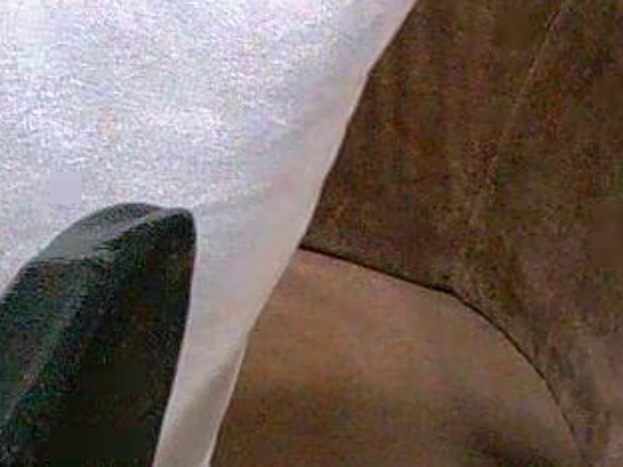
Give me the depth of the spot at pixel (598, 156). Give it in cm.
47.8 cm
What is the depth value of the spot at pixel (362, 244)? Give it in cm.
64.9 cm
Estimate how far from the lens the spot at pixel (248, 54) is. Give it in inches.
5.9 in
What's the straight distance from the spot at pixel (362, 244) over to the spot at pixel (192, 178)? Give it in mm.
513 mm
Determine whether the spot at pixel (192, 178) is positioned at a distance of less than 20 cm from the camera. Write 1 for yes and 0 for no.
1
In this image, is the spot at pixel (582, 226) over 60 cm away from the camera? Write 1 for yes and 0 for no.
0
